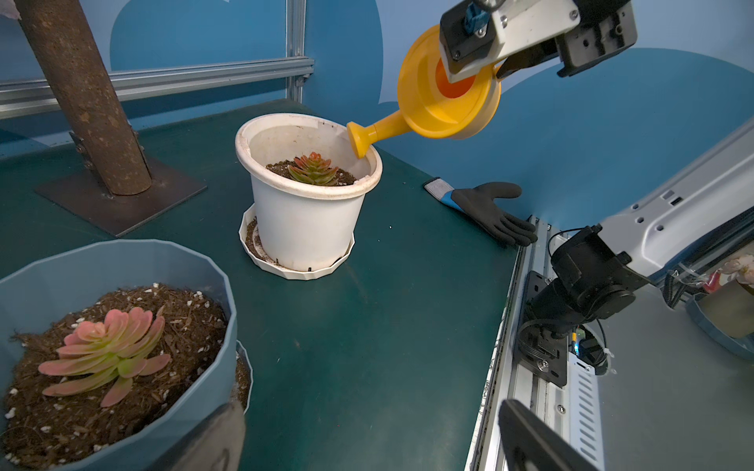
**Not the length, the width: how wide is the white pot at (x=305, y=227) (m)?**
0.152m

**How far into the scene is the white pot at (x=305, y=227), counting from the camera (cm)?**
29.8cm

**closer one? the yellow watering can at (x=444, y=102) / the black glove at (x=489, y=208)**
The yellow watering can

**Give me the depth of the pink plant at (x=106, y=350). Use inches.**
6.5in

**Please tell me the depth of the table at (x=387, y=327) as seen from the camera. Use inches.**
13.5in

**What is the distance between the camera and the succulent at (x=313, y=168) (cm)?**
31.4cm

